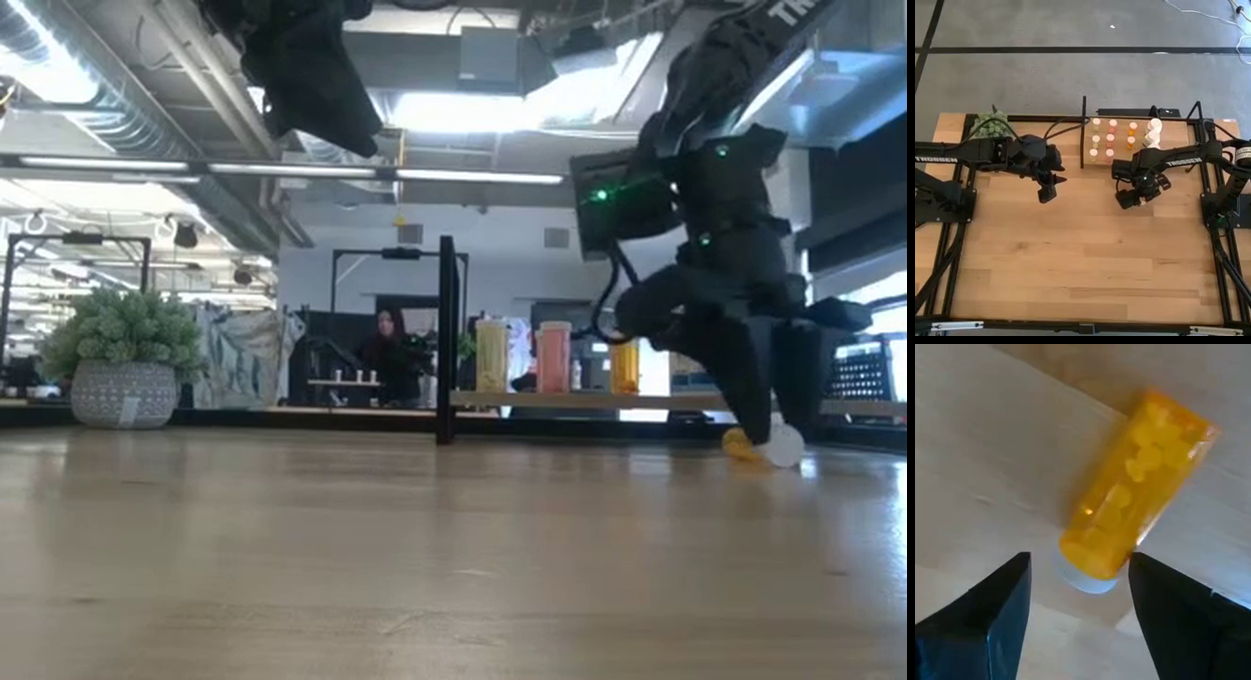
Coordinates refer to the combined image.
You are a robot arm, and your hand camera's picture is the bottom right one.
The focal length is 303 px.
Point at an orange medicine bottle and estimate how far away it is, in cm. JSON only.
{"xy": [1137, 484], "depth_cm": 9.4}
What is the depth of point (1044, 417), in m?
0.094
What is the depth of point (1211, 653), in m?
0.064
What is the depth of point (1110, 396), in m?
0.090
